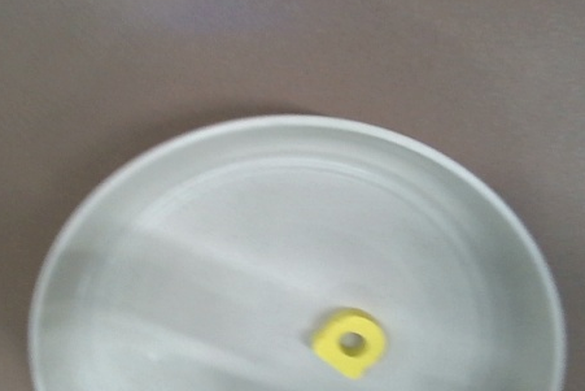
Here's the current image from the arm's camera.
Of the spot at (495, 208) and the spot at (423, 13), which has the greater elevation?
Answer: The spot at (495, 208) is higher.
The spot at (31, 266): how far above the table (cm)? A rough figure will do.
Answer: It's 0 centimetres up.
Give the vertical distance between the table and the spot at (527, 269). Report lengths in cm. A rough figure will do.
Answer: Its height is 2 centimetres.
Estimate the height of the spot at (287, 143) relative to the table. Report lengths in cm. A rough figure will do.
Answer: Its height is 2 centimetres.
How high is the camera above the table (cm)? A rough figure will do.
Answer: It's 19 centimetres up.
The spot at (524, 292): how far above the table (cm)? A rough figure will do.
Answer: Its height is 2 centimetres.
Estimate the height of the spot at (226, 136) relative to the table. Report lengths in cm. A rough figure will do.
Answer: Its height is 2 centimetres.
